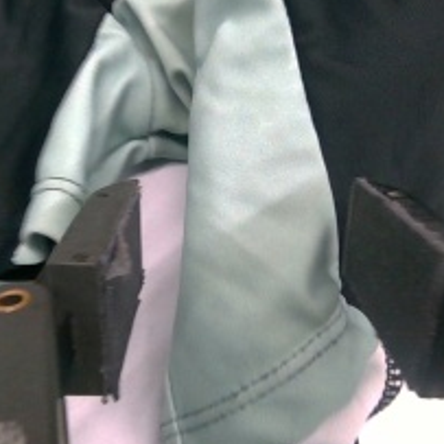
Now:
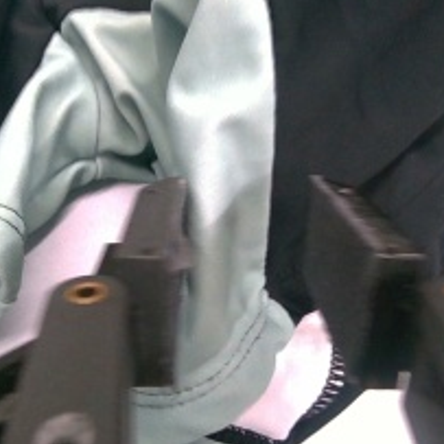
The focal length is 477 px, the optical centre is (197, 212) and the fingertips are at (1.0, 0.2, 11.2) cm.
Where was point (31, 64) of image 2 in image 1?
[85, 44]
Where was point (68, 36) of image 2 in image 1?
[121, 15]
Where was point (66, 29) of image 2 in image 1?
[118, 9]
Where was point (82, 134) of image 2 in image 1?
[136, 113]
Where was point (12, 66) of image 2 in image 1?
[66, 46]
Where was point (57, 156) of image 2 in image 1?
[113, 134]
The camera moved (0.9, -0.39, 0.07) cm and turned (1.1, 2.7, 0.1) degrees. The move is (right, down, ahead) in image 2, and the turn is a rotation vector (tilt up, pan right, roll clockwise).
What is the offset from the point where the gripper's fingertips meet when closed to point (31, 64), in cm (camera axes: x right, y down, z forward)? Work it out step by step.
Same point in image 1: (85, 44)
Lens distortion: small
With the camera's turn undone = (85, 44) rotated by (-1.1, -2.7, -0.1) degrees = (62, 52)
Shift in x = 62 - 31 = 31 px
Pixels from centre = 62 - 197 = -135 px
Depth = (focal length * move right - pixels from centre * move ahead) / shift = (477 * 0.9 - (-135) * 0.07) / 31 = (429.3 - (-9.45)) / 31 = 438.75 / 31 = 14.2 cm
Right of the camera = (x - centre x) * depth / focal length = (31 - 197) * 14.2 / 477 = -4.9 cm
Down from the camera = (y - centre y) * depth / focal length = (64 - 212) * 14.2 / 477 = -4.4 cm
From the fingertips = (right, down, depth) - fingertips = (-4.9, -4.4, 14.2) - (1.0, 0.2, 11.2) = (-5.9, -4.6, 3.0) cm
Between the fingers? no
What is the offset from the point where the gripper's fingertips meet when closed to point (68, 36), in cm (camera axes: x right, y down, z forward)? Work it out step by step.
Same point in image 1: (121, 15)
Lens distortion: small
With the camera's turn undone = (121, 15) rotated by (-1.1, -2.7, -0.1) degrees = (98, 24)
Shift in x = 98 - 68 = 30 px
Pixels from centre = 98 - 197 = -99 px
Depth = (focal length * move right - pixels from centre * move ahead) / shift = (477 * 0.9 - (-99) * 0.07) / 30 = (429.3 - (-6.93)) / 30 = 436.23 / 30 = 14.5 cm
Right of the camera = (x - centre x) * depth / focal length = (68 - 197) * 14.5 / 477 = -3.9 cm
Down from the camera = (y - centre y) * depth / focal length = (36 - 212) * 14.5 / 477 = -5.4 cm
From the fingertips = (right, down, depth) - fingertips = (-3.9, -5.4, 14.5) - (1.0, 0.2, 11.2) = (-4.9, -5.6, 3.3) cm
Between the fingers? no
